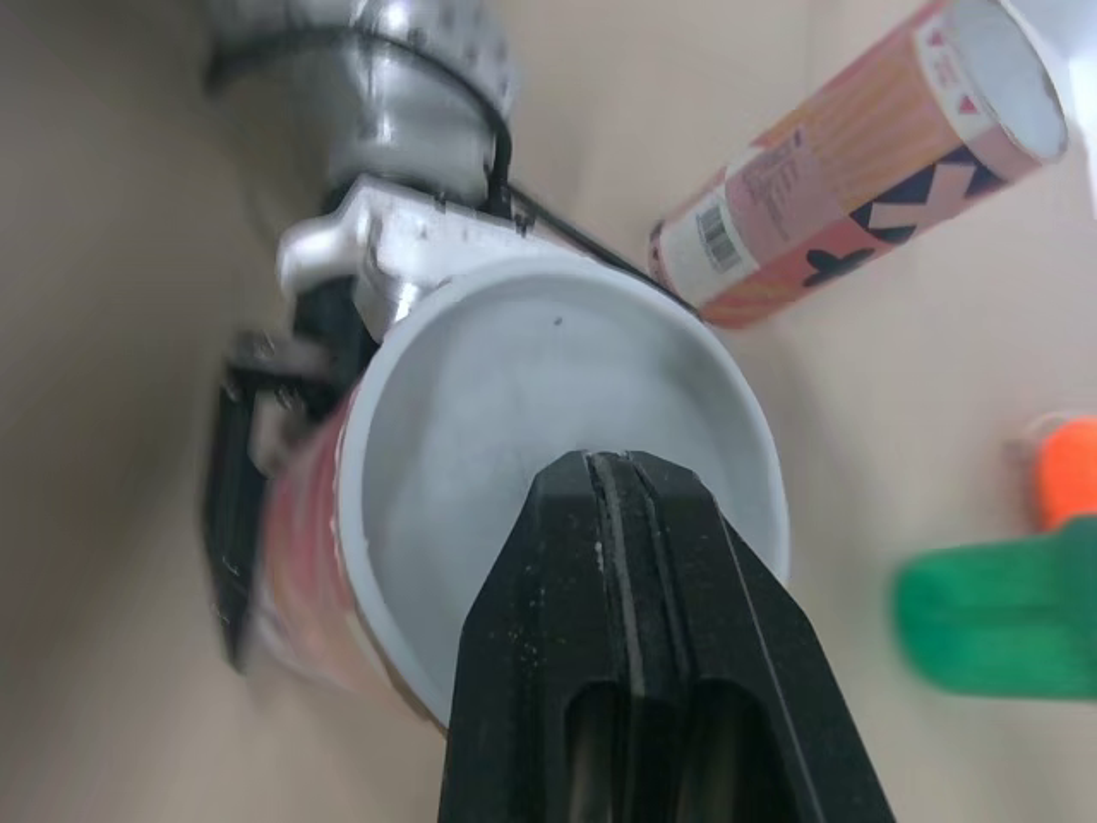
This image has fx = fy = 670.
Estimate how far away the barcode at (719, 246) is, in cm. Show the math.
Real span ≈ 2.6 cm
Edges: (705, 211), (729, 268)
Apparent span = sqrt((729 - 705)^2 + (268 - 211)^2) = 62 px
Depth = focal length * real span / apparent span = 670 * 2.6 / 62 = 28.1 cm
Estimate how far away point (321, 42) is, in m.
0.184
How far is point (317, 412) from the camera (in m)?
0.158
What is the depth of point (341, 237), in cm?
15.8
